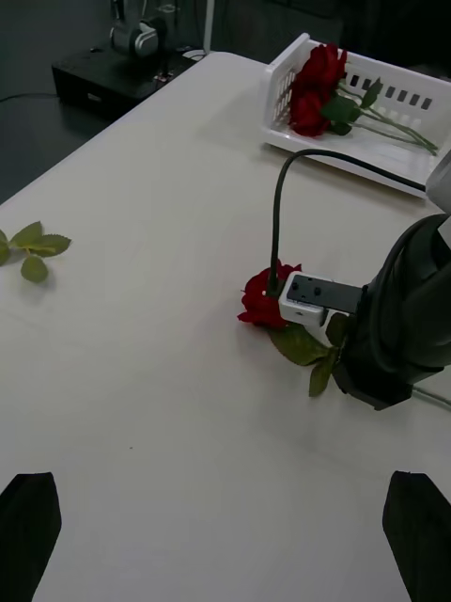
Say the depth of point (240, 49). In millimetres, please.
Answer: 2920mm.
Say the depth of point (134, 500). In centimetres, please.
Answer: Close to 29.8cm.
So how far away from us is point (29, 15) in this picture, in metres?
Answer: Looks like 2.852m.
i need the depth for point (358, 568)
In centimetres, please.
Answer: Close to 29.0cm.
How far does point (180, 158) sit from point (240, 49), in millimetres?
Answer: Around 2920mm, point to point.
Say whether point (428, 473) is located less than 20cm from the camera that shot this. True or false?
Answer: False.
